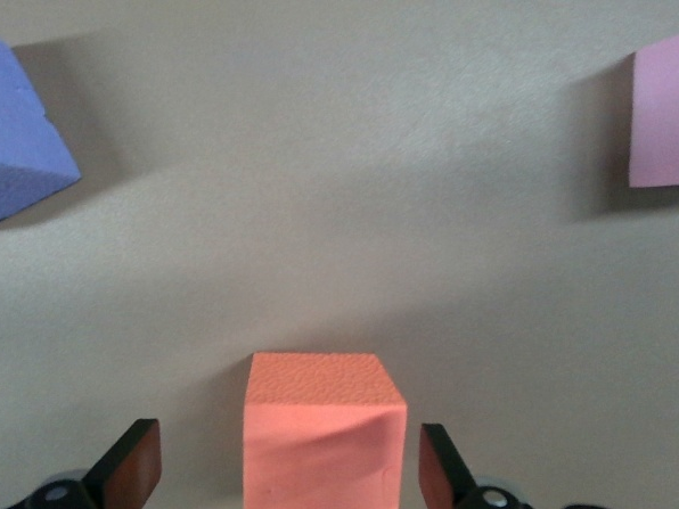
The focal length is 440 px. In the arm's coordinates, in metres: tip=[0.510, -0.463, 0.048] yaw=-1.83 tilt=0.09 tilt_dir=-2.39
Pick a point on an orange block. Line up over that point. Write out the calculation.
Orange block: at (322, 415)
Where the gripper would land: (290, 445)
Offset right in the picture ~ 0.012 m
Offset up in the picture ~ 0.016 m
Picture right, in the arm's axes = (cos(yaw), sin(yaw)) = (cos(-1.83), sin(-1.83)) = (-0.256, -0.967)
Picture up, in the arm's axes = (-sin(yaw), cos(yaw)) = (0.967, -0.256)
Move = offset right * picture right + offset up * picture up = 0.012 * (-0.256, -0.967) + 0.016 * (0.967, -0.256) = (0.012, -0.016) m
Target = tip + move = (0.510, -0.463) + (0.012, -0.016) = (0.522, -0.479) m
Distance to move = sqrt(0.012**2 + (-0.016)**2) = 0.02000 m
Already lined up (within 0.02 m)? 0.02000 >= 0.02, so no
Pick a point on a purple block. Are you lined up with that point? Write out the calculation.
Purple block: at (11, 159)
Where the gripper would land: (290, 445)
Offset right in the picture ~ -0.090 m
Offset up in the picture ~ 0.105 m
Picture right, in the arm's axes = (cos(yaw), sin(yaw)) = (cos(-1.83), sin(-1.83)) = (-0.256, -0.967)
Picture up, in the arm's axes = (-sin(yaw), cos(yaw)) = (0.967, -0.256)
Move = offset right * picture right + offset up * picture up = -0.090 * (-0.256, -0.967) + 0.105 * (0.967, -0.256) = (0.125, 0.060) m
Target = tip + move = (0.510, -0.463) + (0.125, 0.060) = (0.635, -0.403) m
Distance to move = sqrt(0.125**2 + 0.060**2) = 0.139 m
Lined up (within 0.02 m)? 0.139 >= 0.02, so no
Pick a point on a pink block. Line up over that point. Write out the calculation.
Pink block: at (654, 130)
Where the gripper would land: (290, 445)
Offset right in the picture ~ 0.171 m
Offset up in the picture ~ 0.122 m
Picture right, in the arm's axes = (cos(yaw), sin(yaw)) = (cos(-1.83), sin(-1.83)) = (-0.256, -0.967)
Picture up, in the arm's axes = (-sin(yaw), cos(yaw)) = (0.967, -0.256)
Move = offset right * picture right + offset up * picture up = 0.171 * (-0.256, -0.967) + 0.122 * (0.967, -0.256) = (0.074, -0.197) m
Target = tip + move = (0.510, -0.463) + (0.074, -0.197) = (0.584, -0.660) m
Distance to move = sqrt(0.074**2 + (-0.197)**2) = 0.210 m
Already lined up (within 0.02 m)? 0.210 >= 0.02, so no
